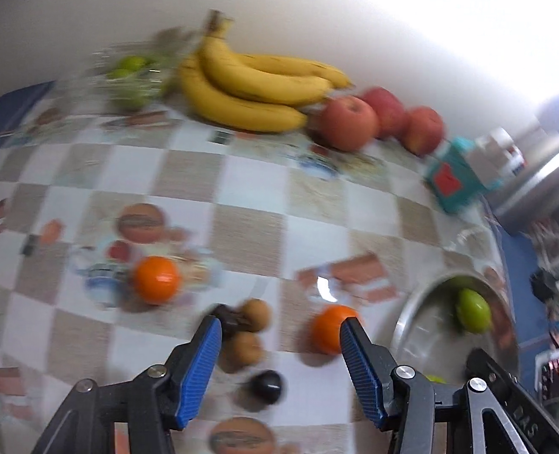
Query: Find a dark plum and give the pixel.
Result: 267,385
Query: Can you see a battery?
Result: No.
